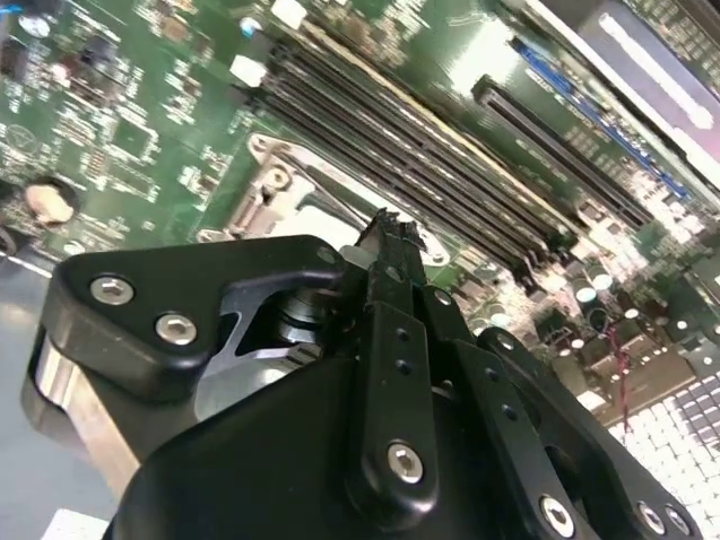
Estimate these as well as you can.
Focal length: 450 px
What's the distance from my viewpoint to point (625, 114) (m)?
~0.098 m
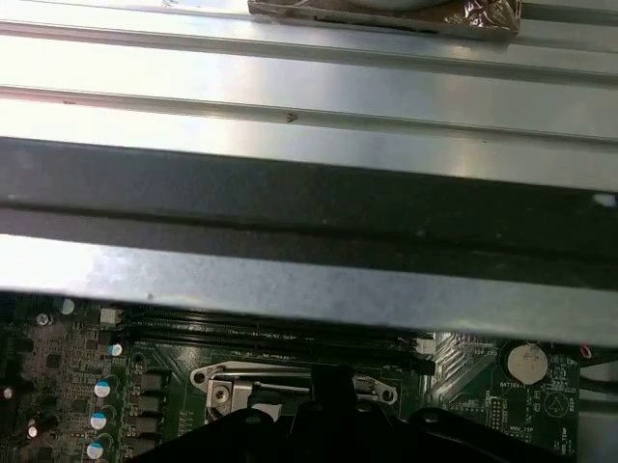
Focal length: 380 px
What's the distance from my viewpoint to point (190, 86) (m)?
~0.227 m
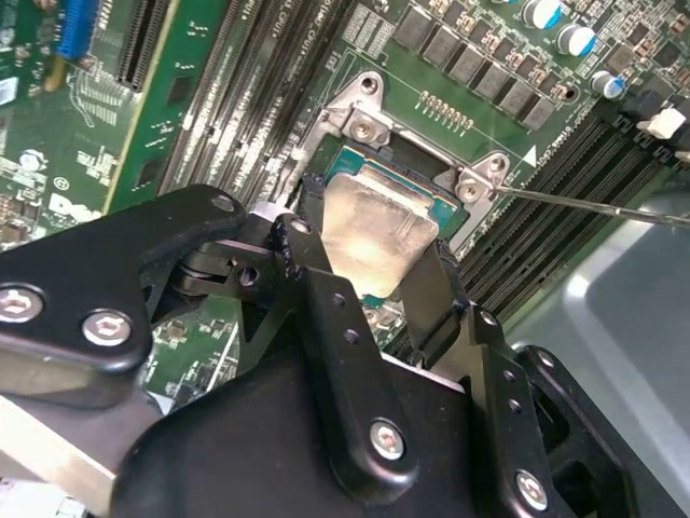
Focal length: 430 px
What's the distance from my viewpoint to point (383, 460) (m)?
~0.059 m
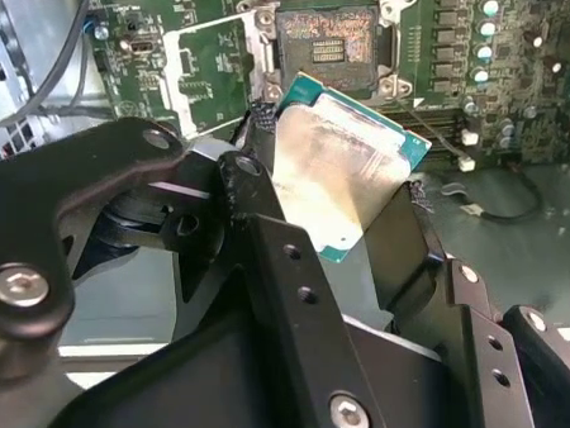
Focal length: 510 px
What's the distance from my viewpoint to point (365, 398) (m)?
~0.066 m
